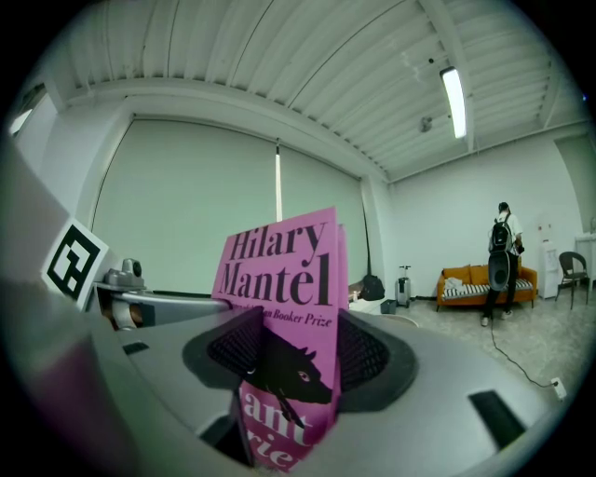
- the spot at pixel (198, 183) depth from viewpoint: 1.004 meters
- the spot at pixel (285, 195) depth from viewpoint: 1.487 meters
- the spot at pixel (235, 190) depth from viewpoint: 1.186 meters
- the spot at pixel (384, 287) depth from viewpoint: 2.098 meters
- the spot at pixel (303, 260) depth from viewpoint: 0.103 meters
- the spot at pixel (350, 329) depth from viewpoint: 0.071 meters
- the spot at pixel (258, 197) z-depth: 1.309 meters
